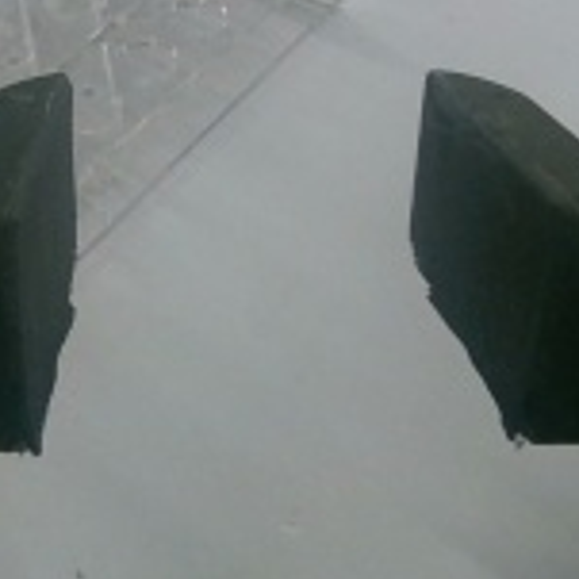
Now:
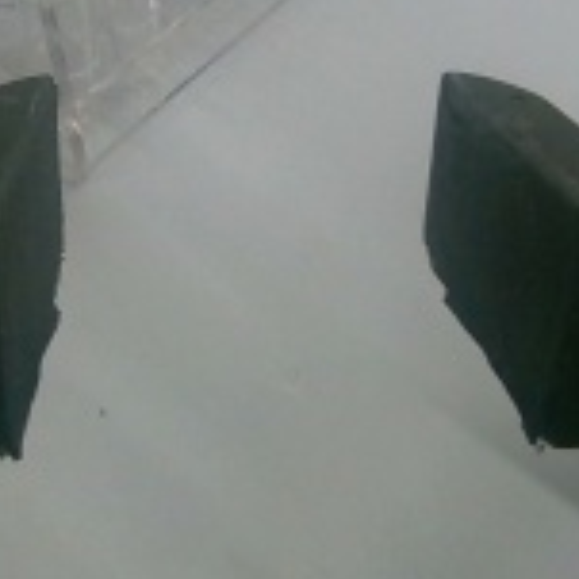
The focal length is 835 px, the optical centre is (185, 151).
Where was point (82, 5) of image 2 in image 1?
hidden
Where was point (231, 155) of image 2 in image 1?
[208, 259]
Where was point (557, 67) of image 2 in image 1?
hidden
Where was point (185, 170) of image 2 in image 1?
[159, 279]
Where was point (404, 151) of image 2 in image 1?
[393, 245]
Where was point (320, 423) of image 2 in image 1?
[324, 573]
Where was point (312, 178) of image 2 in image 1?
[296, 281]
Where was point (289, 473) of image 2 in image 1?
out of view
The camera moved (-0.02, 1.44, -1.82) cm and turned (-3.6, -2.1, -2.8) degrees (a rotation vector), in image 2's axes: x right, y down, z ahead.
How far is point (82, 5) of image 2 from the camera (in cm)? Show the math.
Match in image 1: hidden, so can't triangulate
Depth by eye ≈ 20.0 cm
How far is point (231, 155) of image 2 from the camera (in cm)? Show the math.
Match in image 1: (208, 259)
Lens distortion: small
Corrected for the turn = (208, 259) rotated by (3.6, 2.1, 2.8) degrees = (234, 208)
Disparity in y = 208 - 155 = 53 px
Pixels from centre = 208 - 151 = 57 px
Depth = (focal length * move down - pixels from centre * move ahead) / disparity = (835 * 1.44 - 57 * (-1.82)) / 53 = (1202.4 - (-103.74)) / 53 = 1306.14 / 53 = 24.6 cm
